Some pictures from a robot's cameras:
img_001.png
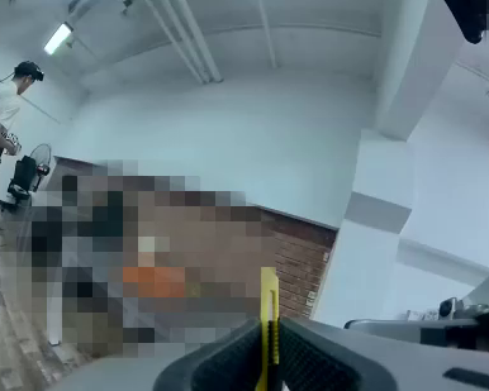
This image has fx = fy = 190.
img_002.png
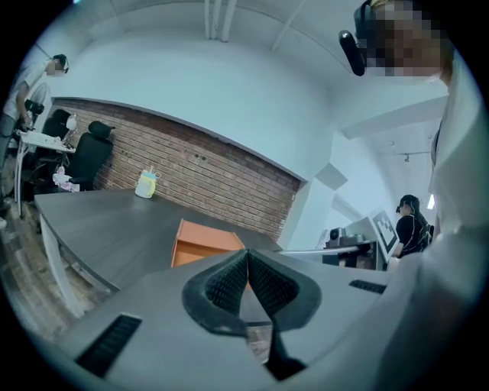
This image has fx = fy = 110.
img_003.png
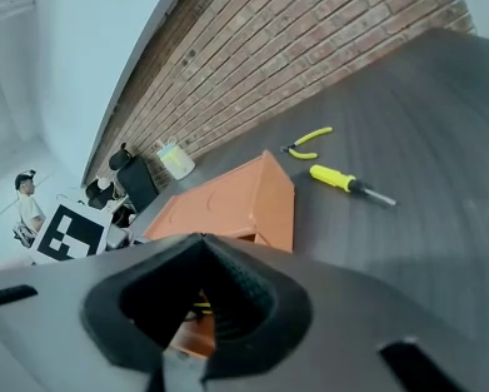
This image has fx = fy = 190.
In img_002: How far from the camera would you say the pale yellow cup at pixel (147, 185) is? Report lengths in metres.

0.59 meters

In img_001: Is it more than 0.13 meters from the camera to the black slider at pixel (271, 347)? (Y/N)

N

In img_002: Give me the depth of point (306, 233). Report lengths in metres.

1.11 meters

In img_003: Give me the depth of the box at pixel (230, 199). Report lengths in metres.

0.26 meters

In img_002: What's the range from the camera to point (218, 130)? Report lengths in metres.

0.89 meters

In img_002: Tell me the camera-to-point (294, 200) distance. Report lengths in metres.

1.26 meters

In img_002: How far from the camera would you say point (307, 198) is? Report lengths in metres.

1.08 meters

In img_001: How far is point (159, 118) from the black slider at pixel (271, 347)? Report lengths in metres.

2.63 meters

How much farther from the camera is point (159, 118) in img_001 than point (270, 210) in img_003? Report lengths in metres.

2.04 meters

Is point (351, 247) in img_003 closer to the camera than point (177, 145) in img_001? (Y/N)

Y

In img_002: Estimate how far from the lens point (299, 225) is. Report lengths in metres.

1.08 meters

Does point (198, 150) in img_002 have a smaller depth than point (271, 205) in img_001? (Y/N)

Y

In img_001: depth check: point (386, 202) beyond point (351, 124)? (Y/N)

N

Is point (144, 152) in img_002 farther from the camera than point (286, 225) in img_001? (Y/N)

N

